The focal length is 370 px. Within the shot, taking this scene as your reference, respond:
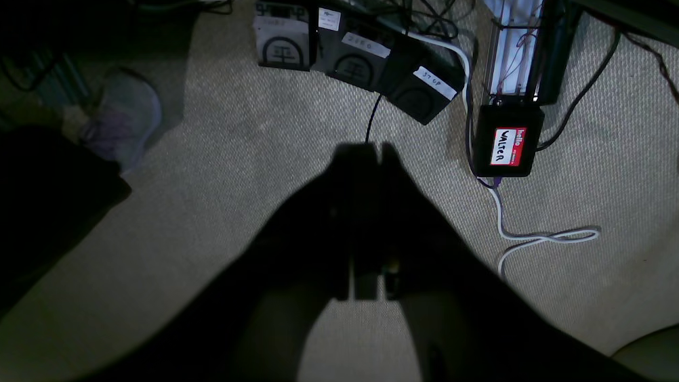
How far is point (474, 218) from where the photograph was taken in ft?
2.541

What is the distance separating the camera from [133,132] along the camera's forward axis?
28.86 inches

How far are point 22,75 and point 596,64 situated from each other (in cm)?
100.2

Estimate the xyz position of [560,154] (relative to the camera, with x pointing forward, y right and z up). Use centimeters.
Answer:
(66.3, 41.3, 6.9)

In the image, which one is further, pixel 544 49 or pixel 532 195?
pixel 532 195

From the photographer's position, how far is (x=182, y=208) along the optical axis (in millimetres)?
862

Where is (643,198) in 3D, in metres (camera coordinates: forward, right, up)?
(0.686, 0.601, -0.014)

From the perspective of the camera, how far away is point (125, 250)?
961 mm

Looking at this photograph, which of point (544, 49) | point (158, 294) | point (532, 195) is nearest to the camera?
point (544, 49)

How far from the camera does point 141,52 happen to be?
66.3 centimetres

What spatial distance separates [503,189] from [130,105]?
2.412 ft

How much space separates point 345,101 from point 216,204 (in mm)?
385

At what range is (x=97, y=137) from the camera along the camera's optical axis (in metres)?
0.747

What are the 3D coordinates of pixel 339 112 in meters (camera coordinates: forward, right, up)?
(0.691, 0.001, 0.147)

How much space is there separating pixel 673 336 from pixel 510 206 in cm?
55.3

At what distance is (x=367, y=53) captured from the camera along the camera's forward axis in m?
0.596

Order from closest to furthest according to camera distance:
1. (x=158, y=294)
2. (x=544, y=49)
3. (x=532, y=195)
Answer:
(x=544, y=49) < (x=532, y=195) < (x=158, y=294)

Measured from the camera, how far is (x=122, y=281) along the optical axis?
103.0cm

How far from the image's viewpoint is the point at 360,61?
60.5cm

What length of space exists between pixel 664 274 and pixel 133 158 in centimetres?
117.5

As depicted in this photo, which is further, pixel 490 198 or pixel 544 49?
pixel 490 198

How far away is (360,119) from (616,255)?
0.638 m
